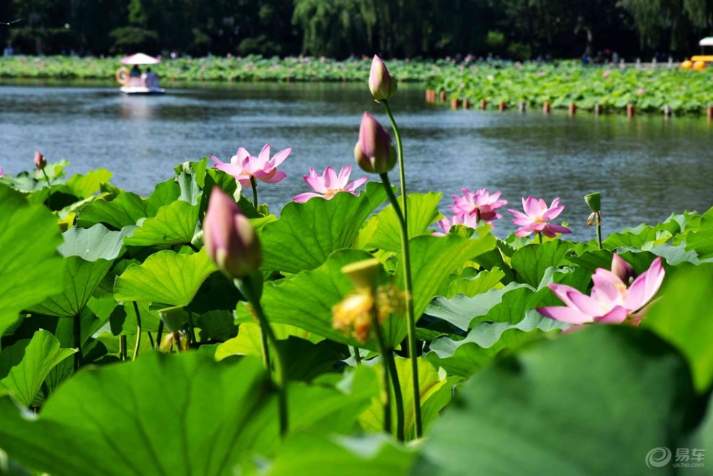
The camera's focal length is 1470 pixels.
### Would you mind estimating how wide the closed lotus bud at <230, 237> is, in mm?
About 62 mm, judging by the image.

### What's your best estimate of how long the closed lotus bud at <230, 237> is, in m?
Probably 0.111 m.

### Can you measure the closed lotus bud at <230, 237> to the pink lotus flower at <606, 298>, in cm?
approx 77.5 cm

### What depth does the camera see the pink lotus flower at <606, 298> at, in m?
2.297 m or so.

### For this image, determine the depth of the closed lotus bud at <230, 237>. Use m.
Maybe 1.750 m.

